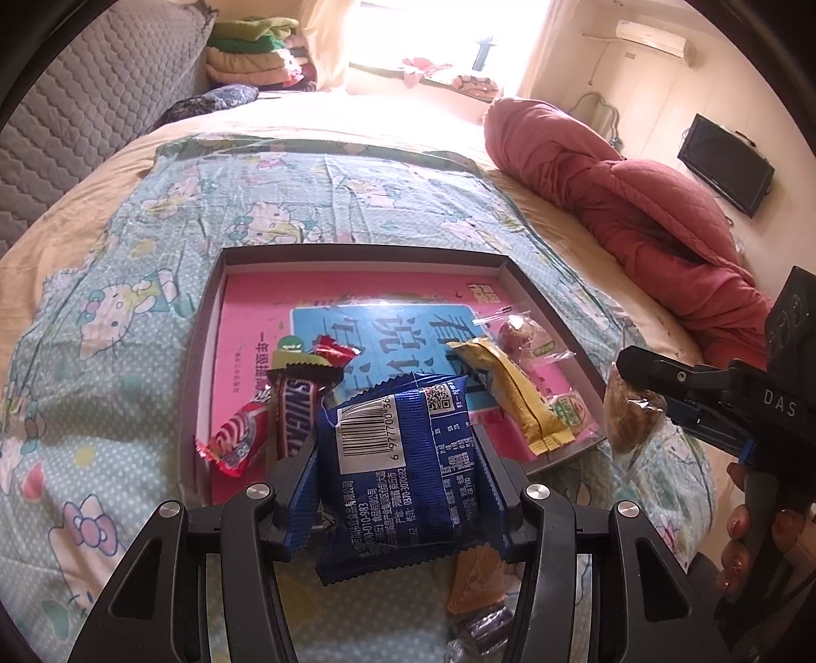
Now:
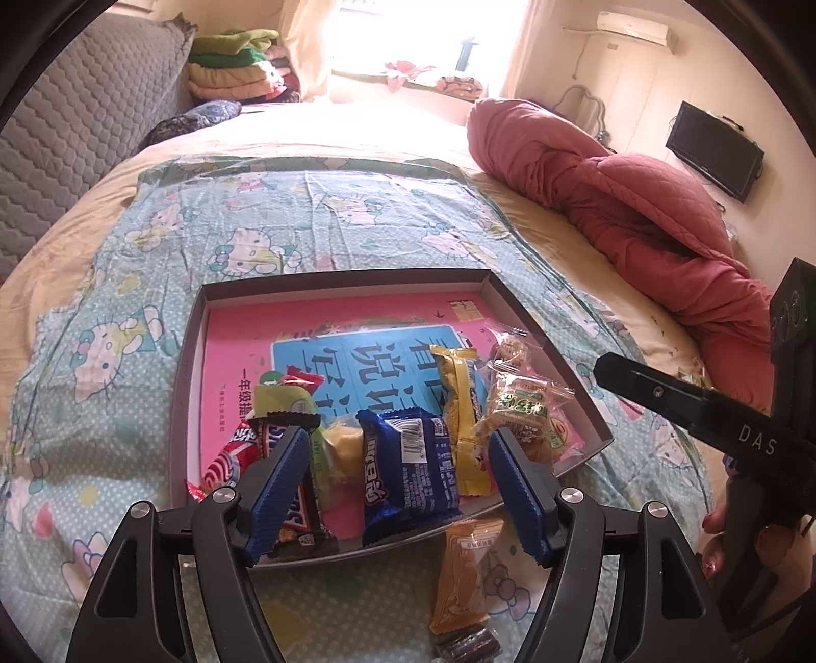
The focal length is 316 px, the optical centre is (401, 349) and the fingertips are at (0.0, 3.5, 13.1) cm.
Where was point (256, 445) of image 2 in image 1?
[274, 402]
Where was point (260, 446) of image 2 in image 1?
[276, 399]
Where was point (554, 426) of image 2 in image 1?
[572, 404]
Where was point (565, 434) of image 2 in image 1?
[583, 414]
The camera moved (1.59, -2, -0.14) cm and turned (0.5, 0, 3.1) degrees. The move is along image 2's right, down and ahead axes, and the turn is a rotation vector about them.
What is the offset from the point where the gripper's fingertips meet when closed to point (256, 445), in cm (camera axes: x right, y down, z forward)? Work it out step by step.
Match in image 1: (274, 402)
Lens distortion: too large to triangulate
Depth by eye ≈ 15.9 cm
Right of the camera ≈ -8.2 cm
Down from the camera ≈ 5.4 cm
Offset = (right, down, depth) - fingertips = (-8.2, 5.4, 15.9) - (0.0, 3.5, 13.1) = (-8.2, 1.9, 2.8) cm
Between the fingers? no
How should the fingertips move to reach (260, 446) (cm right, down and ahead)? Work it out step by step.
Match in image 1: (276, 399)
Lens distortion: too large to triangulate
Depth by eye ≈ 15.2 cm
Right of the camera ≈ -7.6 cm
Down from the camera ≈ 5.2 cm
Offset = (right, down, depth) - fingertips = (-7.6, 5.2, 15.2) - (0.0, 3.5, 13.1) = (-7.6, 1.7, 2.1) cm
Between the fingers? no
